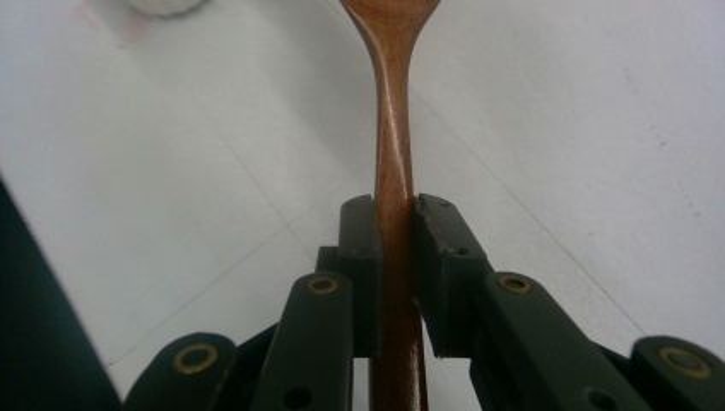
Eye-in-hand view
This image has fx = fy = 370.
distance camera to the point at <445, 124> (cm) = 18.6
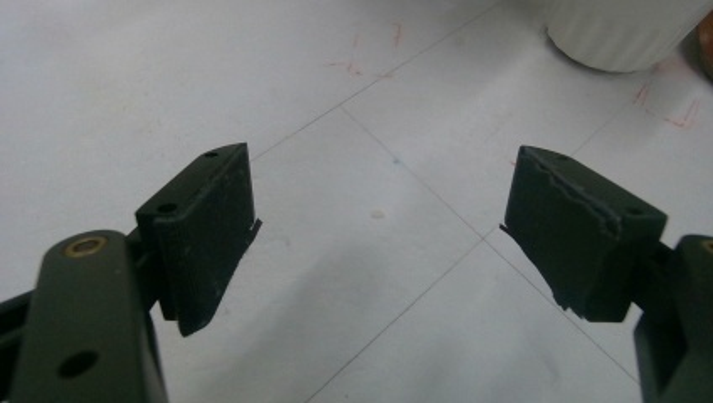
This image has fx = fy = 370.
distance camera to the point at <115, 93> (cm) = 18.3
